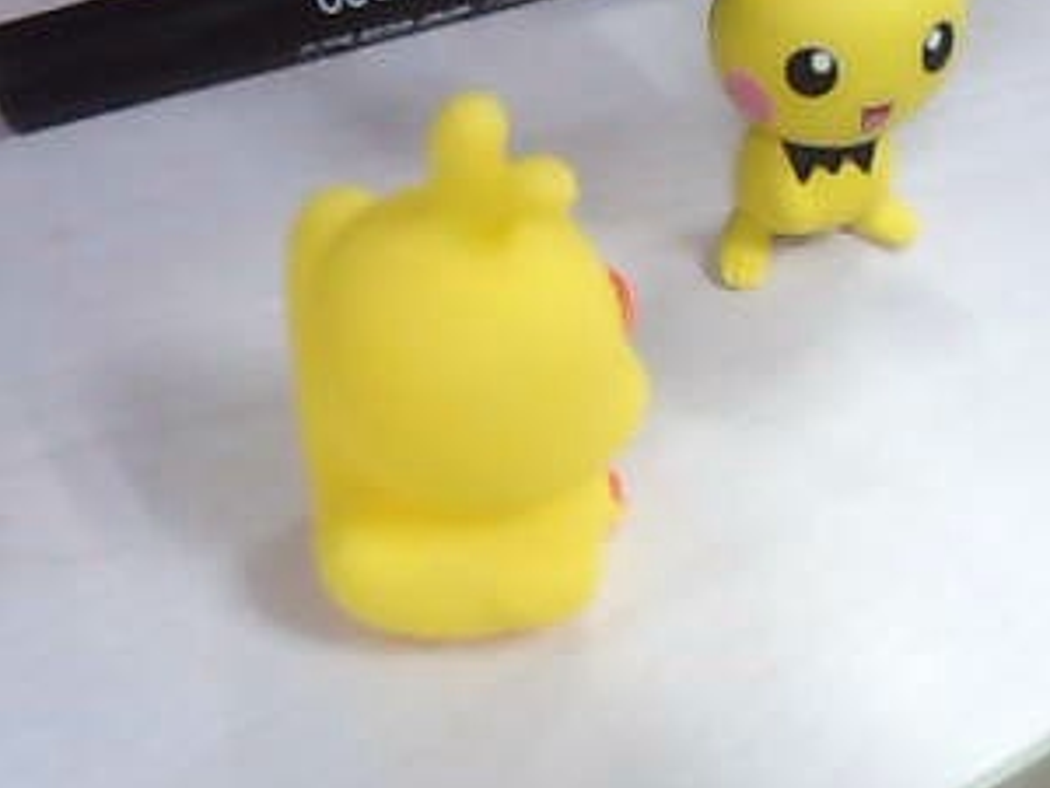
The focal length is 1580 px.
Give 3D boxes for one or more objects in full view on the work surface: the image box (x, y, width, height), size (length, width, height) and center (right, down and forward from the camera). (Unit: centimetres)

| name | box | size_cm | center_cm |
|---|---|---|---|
| yellow rubber duck | [287, 95, 361, 546] | [4.0, 2.9, 5.9] | [-1.0, 0.3, 17.4] |

